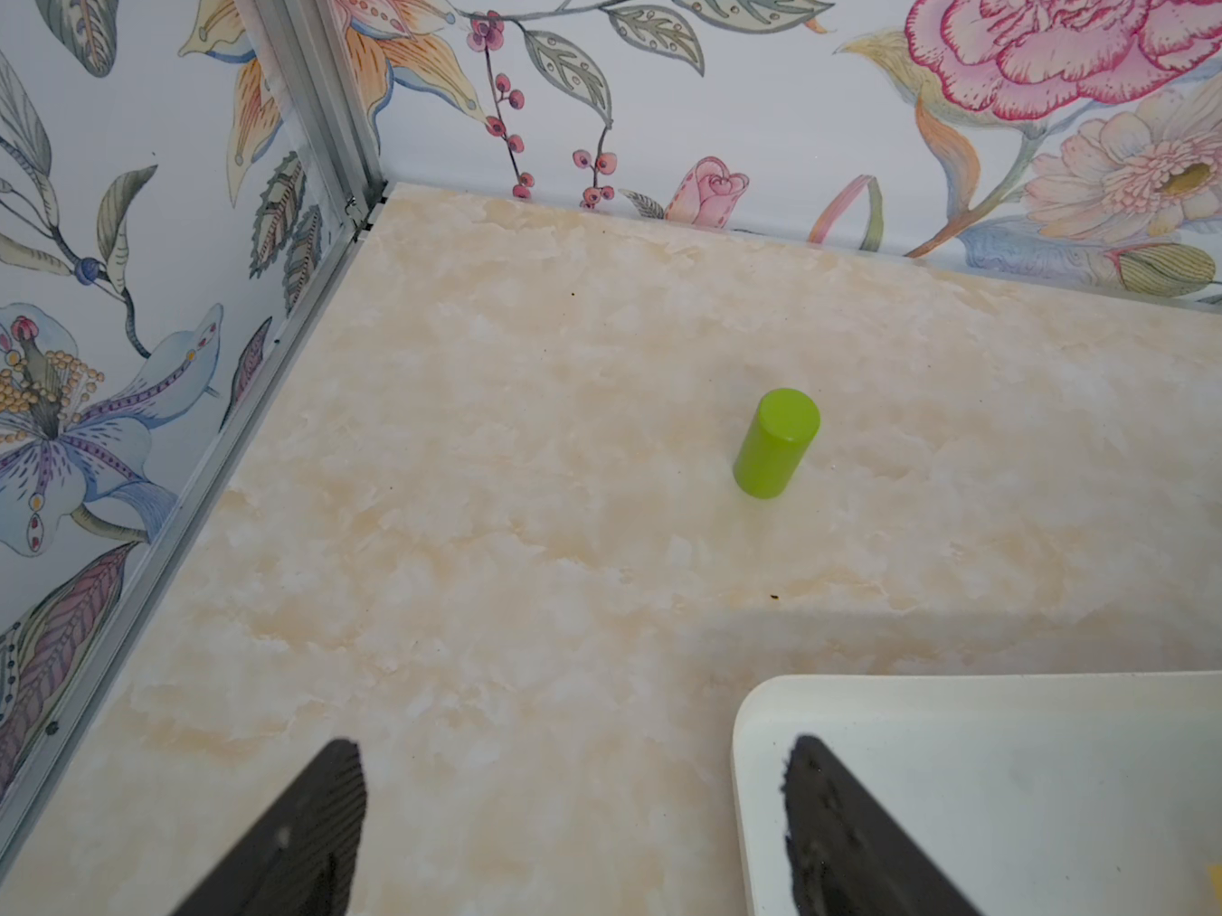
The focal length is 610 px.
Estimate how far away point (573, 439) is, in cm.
34.9
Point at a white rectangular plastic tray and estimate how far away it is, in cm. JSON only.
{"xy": [1070, 791], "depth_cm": 25.9}
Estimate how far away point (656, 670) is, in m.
0.286
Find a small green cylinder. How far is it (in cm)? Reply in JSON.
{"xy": [787, 418], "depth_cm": 28.9}
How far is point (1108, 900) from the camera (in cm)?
24.0
